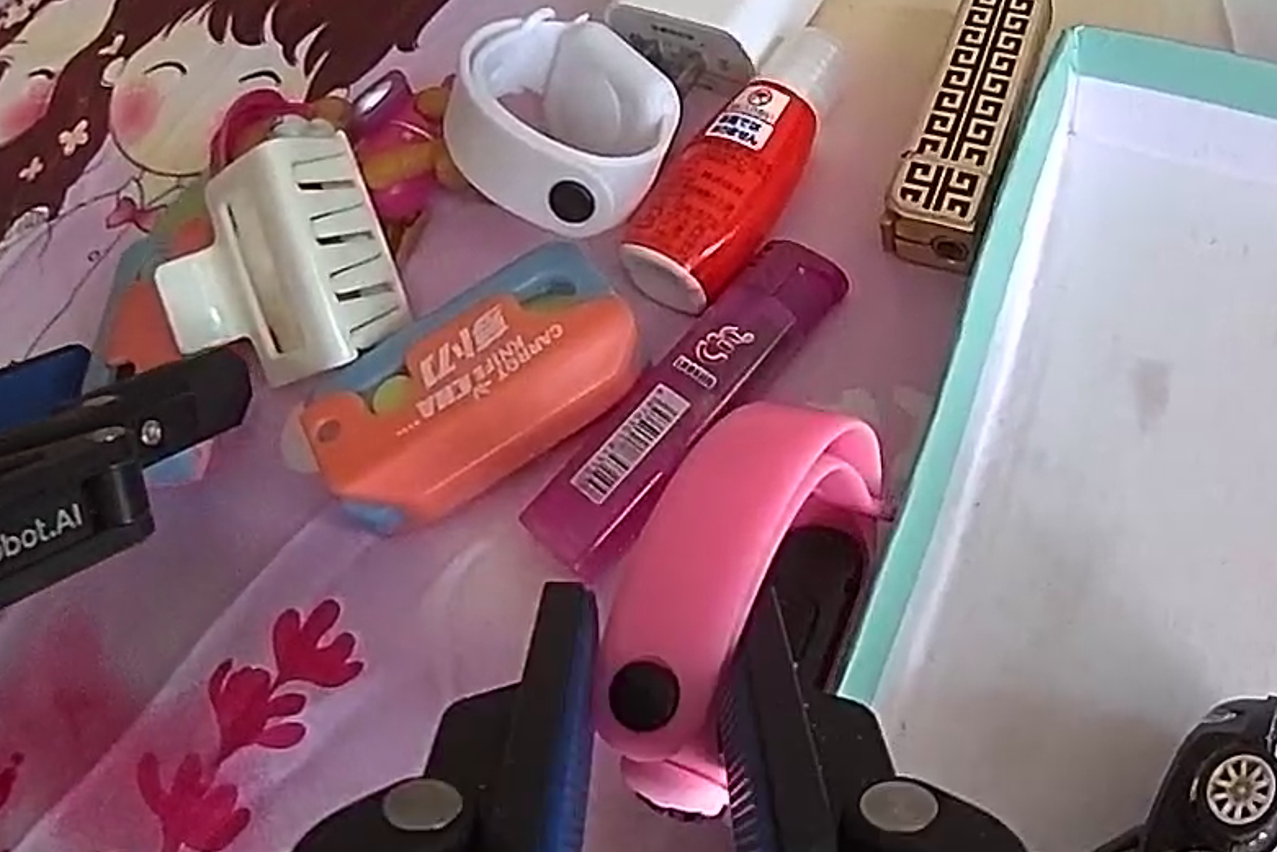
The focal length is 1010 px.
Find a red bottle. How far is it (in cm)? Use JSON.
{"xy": [721, 195], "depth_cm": 20.8}
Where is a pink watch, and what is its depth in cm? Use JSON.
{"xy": [775, 468], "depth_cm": 11.9}
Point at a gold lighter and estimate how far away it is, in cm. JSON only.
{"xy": [985, 84], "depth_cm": 21.0}
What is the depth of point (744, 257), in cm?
21.0
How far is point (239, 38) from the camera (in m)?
0.304
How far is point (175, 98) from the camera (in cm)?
30.1
